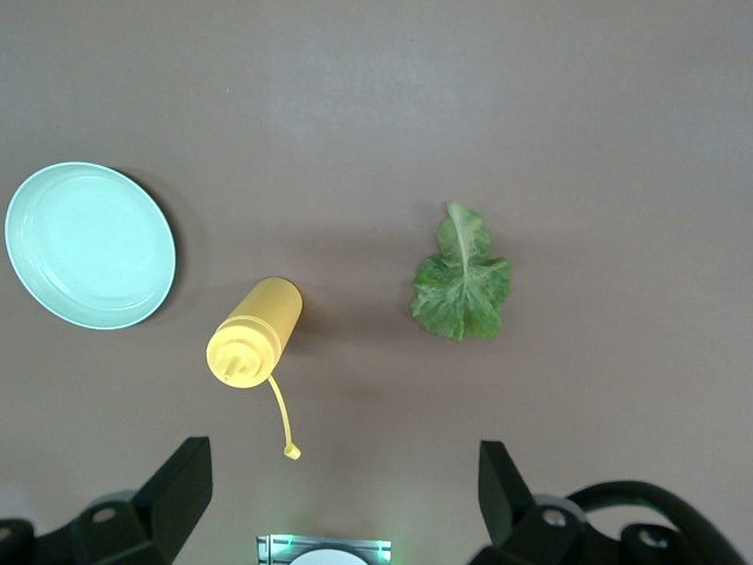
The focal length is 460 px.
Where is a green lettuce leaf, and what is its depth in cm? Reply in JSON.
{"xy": [461, 285], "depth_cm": 53.5}
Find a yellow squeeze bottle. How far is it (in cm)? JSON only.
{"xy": [247, 346], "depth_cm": 39.4}
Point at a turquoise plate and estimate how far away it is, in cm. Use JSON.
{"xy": [90, 244], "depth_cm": 54.6}
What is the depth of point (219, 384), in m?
0.599
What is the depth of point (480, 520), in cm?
64.9
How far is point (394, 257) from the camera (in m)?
0.546
